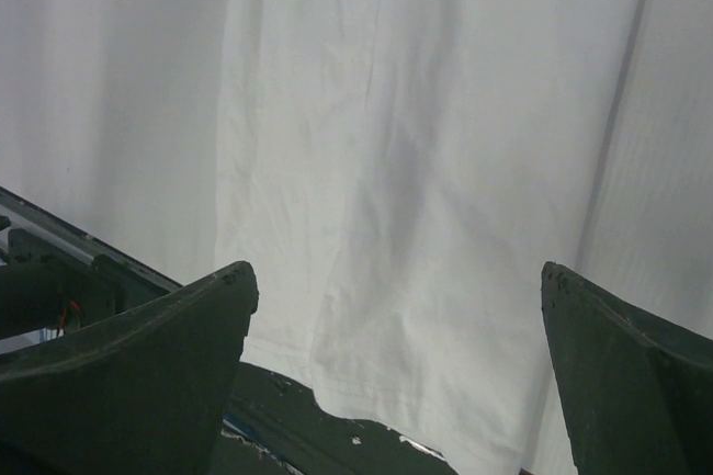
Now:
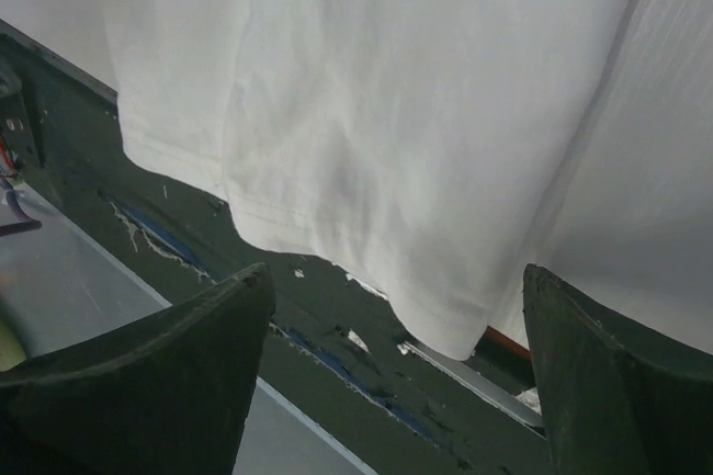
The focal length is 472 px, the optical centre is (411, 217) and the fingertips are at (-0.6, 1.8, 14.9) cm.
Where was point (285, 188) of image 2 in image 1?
[359, 367]
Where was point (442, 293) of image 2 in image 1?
[485, 441]
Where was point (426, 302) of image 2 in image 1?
[473, 449]
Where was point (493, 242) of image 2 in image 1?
[519, 399]
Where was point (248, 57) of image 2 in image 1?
[338, 277]
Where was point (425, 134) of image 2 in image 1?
[463, 322]
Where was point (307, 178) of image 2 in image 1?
[376, 358]
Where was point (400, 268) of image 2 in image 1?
[450, 423]
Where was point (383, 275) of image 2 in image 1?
[435, 432]
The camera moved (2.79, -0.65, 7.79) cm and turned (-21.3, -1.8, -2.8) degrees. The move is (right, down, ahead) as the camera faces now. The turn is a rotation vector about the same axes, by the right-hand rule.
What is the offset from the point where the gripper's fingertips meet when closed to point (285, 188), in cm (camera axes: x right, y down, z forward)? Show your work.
Same point in image 1: (359, 367)
Lens distortion: small
Corrected for the turn = (359, 367) rotated by (21.3, 1.8, 2.8) degrees = (373, 184)
Shift in x = 373 − 285 = 88 px
Pixels from centre = 373 − 411 = -38 px
Depth = (focal length × move right − pixels from centre × move ahead) / shift = (472 × 2.79 − (-38) × 7.79) / 88 = (1316.88 − (-296.02)) / 88 = 1612.9 / 88 = 18.3 cm
Right of the camera = (x − centre x) × depth / focal length = (285 − 411) × 18.3 / 472 = -4.9 cm
Down from the camera = (y − centre y) × depth / focal length = (188 − 217) × 18.3 / 472 = -1.1 cm
From the fingertips = (right, down, depth) − fingertips = (-4.9, -1.1, 18.3) − (-0.6, 1.8, 14.9) = (-4.3, -2.9, 3.4) cm
Between the fingers? no
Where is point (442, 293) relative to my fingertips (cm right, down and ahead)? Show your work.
Same point in image 1: (485, 441)
Lens distortion: small
Corrected for the turn = (485, 441) rotated by (21.3, 1.8, 2.8) degrees = (487, 255)
Shift in x = 487 − 442 = 45 px
Pixels from centre = 487 − 411 = 76 px
Depth = (focal length × move right − pixels from centre × move ahead) / shift = (472 × 2.79 − 76 × 7.79) / 45 = (1316.88 − 592.04) / 45 = 724.84 / 45 = 16.1 cm
Right of the camera = (x − centre x) × depth / focal length = (442 − 411) × 16.1 / 472 = 1.1 cm
Down from the camera = (y − centre y) × depth / focal length = (293 − 217) × 16.1 / 472 = 2.6 cm
From the fingertips = (right, down, depth) − fingertips = (1.1, 2.6, 16.1) − (-0.6, 1.8, 14.9) = (1.7, 0.8, 1.2) cm
Between the fingers? maybe
